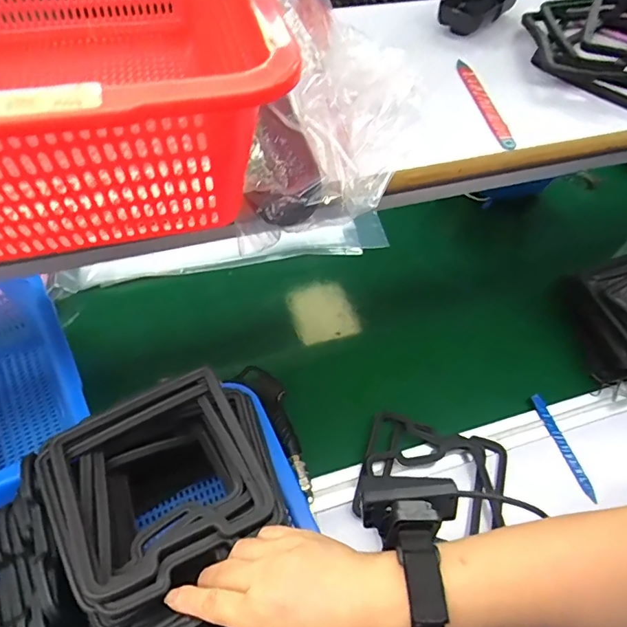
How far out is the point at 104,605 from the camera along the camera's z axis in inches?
12.79

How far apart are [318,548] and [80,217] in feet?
0.86

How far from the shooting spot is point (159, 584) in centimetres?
33.8

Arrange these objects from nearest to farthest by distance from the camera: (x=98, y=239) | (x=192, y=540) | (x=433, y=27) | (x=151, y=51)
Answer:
1. (x=98, y=239)
2. (x=192, y=540)
3. (x=151, y=51)
4. (x=433, y=27)

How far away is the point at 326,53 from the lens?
36.3 centimetres

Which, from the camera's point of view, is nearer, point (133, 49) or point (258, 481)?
point (258, 481)

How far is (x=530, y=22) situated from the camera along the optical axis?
48.9 centimetres

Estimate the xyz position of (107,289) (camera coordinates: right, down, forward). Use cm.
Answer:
(-33.4, -3.8, 76.6)

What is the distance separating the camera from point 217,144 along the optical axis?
0.24 metres

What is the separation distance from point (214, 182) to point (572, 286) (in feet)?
2.08

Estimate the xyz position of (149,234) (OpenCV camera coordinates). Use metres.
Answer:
(-0.103, -0.050, 0.296)

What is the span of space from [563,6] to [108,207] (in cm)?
54.2

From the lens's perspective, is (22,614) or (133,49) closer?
(22,614)

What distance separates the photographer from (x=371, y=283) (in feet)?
3.66

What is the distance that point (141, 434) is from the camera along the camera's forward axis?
436 millimetres

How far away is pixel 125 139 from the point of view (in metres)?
0.23

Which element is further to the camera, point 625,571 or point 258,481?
point 258,481

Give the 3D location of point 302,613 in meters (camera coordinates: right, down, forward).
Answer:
(-0.007, 0.185, 0.291)

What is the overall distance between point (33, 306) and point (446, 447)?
1.840 ft

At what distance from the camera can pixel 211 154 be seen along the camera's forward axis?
24.8 cm

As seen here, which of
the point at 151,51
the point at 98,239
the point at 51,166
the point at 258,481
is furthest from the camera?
the point at 151,51

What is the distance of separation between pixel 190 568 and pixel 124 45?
0.47 meters

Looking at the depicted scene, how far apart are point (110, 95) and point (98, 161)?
4.6 cm
